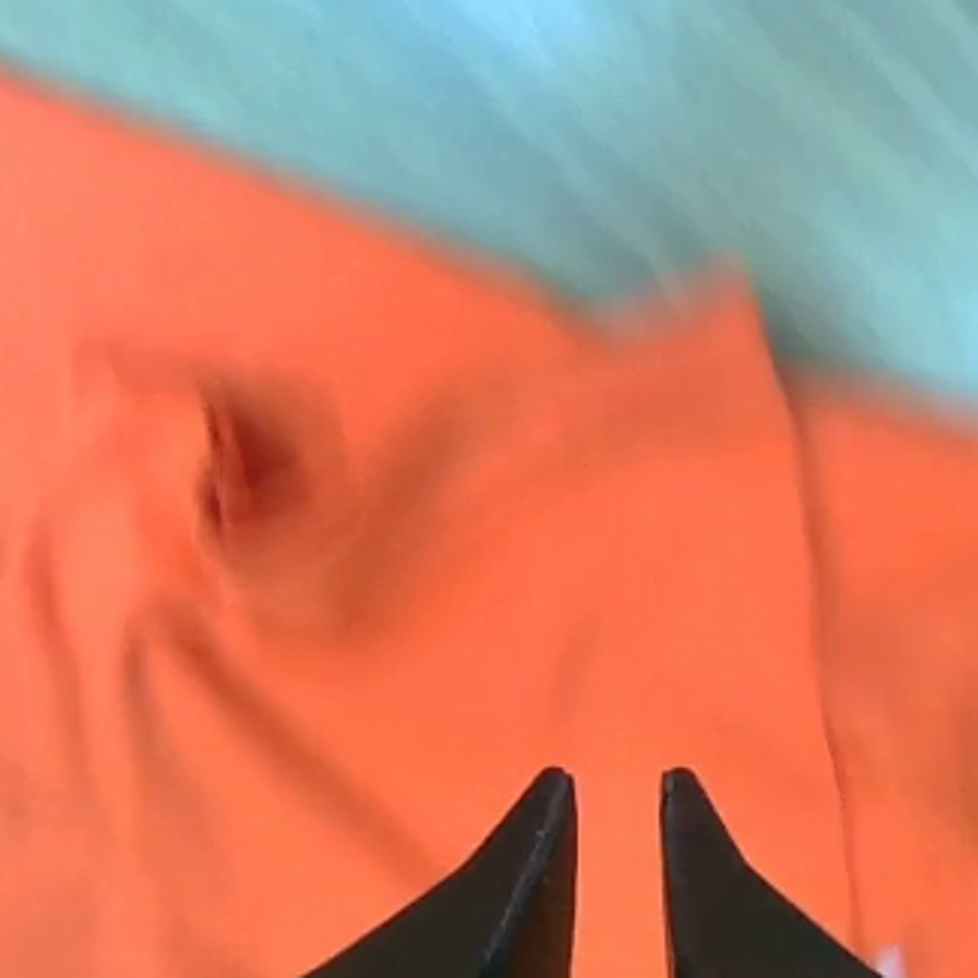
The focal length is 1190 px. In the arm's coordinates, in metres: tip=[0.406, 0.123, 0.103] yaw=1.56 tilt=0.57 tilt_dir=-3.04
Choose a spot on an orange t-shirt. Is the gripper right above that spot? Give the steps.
Orange t-shirt: pixel (176, 534)
Where the gripper would land: (659, 610)
Gap right in the picture ≈ -0.092 m
Gap up in the picture ≈ 0.016 m
Picture right, in the arm's axes = (cos(yaw), sin(yaw)) = (cos(1.56), sin(1.56)) = (0.011, 1.000)
Picture up, in the arm's axes = (-sin(yaw), cos(yaw)) = (-1.000, 0.011)
Move = gap right · picture right + gap up · picture up = -0.092 · (0.011, 1.000) + 0.016 · (-1.000, 0.011) = (-0.017, -0.092) m
Target = tip + move = (0.406, 0.123) + (-0.017, -0.092) = (0.389, 0.031) m
Distance to move = √((-0.017)² + (-0.092)²) = 0.094 m
Lined up (within 0.02 m)? 0.094 ≥ 0.02, so no
